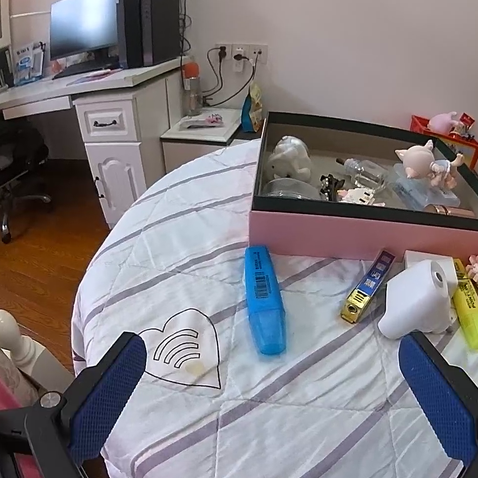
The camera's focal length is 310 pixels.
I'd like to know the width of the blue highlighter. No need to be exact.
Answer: 1 in
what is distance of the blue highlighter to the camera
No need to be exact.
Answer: 9 in
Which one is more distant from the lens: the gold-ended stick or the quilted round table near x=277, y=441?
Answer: the gold-ended stick
